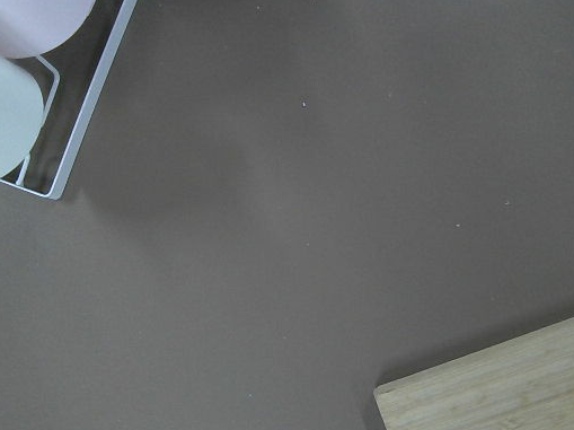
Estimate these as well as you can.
> In this picture, how far from the camera is the spot at pixel (546,183)?
Around 35 centimeters
> Between the spot at pixel (109,312) and the spot at pixel (156,218), how far is it?
Around 7 centimeters
> Where along the depth axis is the spot at pixel (545,12), counting from the camera?
Around 36 centimeters
> Guess how far the spot at pixel (336,168) is from the lens.
Around 36 centimeters
> How much distance lies between the spot at pixel (546,183) and the spot at pixel (326,246), point to point?
Around 15 centimeters
